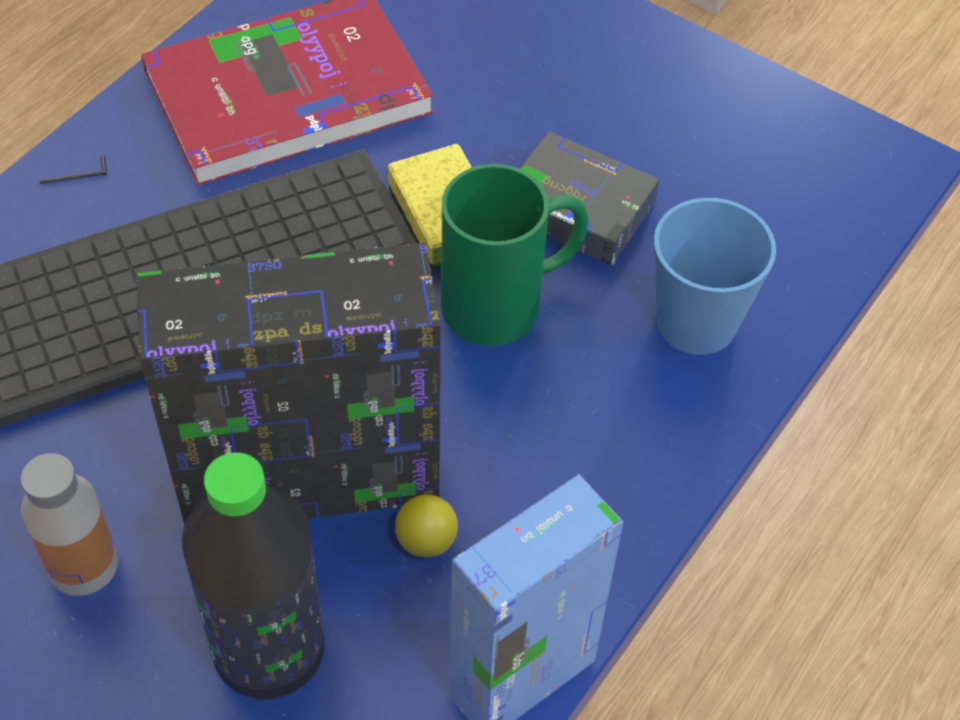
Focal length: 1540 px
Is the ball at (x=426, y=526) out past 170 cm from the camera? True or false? false
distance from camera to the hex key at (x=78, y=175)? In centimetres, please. about 116.6 cm
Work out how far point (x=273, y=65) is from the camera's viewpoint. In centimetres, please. about 121.6 cm
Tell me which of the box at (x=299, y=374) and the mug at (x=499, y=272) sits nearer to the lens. the box
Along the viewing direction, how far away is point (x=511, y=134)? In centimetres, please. about 120.6 cm
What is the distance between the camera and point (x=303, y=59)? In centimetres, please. about 122.1 cm
